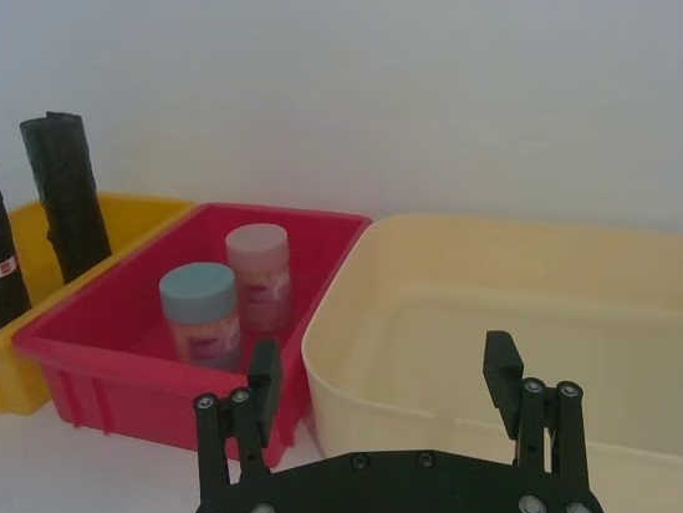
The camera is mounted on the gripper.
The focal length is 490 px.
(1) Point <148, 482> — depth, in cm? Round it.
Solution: 30 cm
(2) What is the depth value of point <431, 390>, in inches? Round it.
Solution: 14 in
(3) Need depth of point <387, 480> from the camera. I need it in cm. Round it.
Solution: 11 cm
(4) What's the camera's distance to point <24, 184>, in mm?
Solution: 652 mm
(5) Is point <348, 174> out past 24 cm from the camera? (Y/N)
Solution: Y
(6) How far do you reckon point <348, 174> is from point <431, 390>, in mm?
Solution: 261 mm
